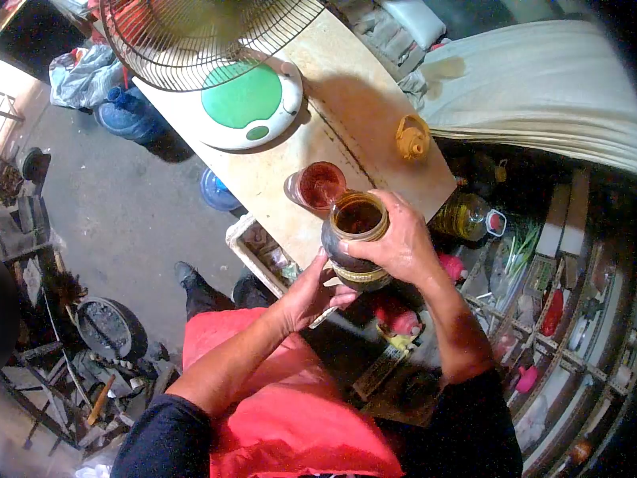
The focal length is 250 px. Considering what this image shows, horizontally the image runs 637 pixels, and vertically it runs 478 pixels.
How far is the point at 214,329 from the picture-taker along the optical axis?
63.6 centimetres

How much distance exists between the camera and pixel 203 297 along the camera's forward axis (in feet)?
3.268

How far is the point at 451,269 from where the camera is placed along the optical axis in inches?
46.13

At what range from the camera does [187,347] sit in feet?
1.853

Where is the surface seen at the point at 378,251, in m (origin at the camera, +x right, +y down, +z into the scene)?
(0.077, 0.016, 0.306)

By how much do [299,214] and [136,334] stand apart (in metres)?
1.165

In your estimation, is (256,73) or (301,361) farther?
(301,361)

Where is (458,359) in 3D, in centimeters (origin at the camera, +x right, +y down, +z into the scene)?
(21.7, 17.8, 29.2)

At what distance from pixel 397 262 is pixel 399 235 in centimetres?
3.4

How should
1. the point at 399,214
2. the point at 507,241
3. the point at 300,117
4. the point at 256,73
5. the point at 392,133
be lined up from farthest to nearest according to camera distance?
1. the point at 507,241
2. the point at 392,133
3. the point at 300,117
4. the point at 256,73
5. the point at 399,214

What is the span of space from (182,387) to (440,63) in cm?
183.8

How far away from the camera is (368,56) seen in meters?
0.518

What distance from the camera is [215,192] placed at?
2.568ft

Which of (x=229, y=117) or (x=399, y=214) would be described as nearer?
(x=399, y=214)

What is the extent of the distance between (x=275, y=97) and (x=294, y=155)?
5.35 inches

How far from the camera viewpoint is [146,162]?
902 millimetres

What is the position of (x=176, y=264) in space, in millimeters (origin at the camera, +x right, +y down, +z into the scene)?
(-672, 123, 1019)

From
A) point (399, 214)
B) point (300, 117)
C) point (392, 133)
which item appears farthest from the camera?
point (392, 133)

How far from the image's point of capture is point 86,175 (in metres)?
0.787

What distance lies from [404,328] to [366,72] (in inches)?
42.14

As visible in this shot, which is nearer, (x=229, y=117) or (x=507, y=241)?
(x=229, y=117)

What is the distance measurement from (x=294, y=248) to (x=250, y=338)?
0.254 metres

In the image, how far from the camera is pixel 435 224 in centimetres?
130.7
